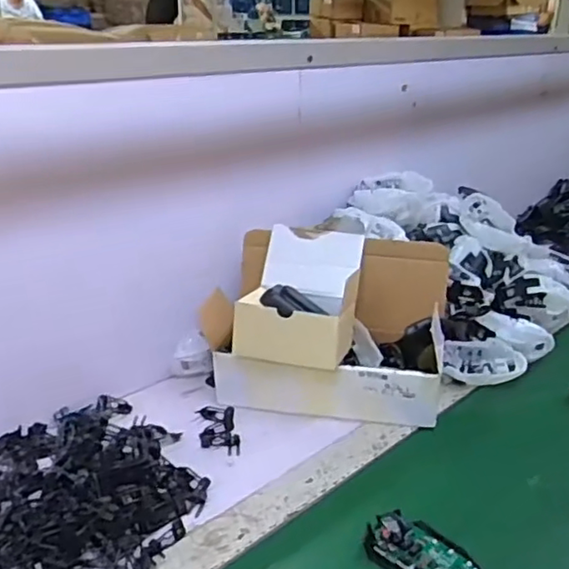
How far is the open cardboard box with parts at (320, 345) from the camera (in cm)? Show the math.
Opposite edges: (199, 325), (441, 325)
Physical span ~ 29.2 cm
Span in the image = 441 - 199 = 242 px
Focal length ~ 630 px
Depth = focal length * physical span / span in the image = 630 * 29.2 / 242 = 76.0 cm
